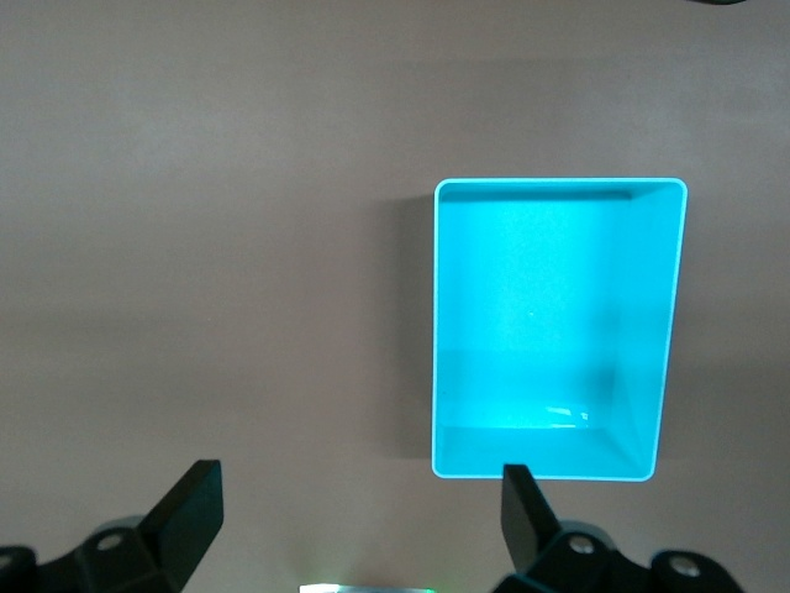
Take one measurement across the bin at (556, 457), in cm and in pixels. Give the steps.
Real size ≈ 24.6 cm
Opposite edges: (434, 328), (671, 330)
Size in pixels = √((671 - 434)² + (330 - 328)²) = 237 px
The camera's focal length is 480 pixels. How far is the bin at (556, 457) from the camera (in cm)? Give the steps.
Depth = focal length × real size / size in pixels = 480 × 24.6 / 237 = 49.8 cm
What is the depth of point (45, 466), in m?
0.633
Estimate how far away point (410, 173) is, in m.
0.532
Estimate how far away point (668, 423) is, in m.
0.574
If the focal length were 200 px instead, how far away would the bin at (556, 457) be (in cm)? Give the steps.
Depth = focal length × real size / size in pixels = 200 × 24.6 / 237 = 20.8 cm
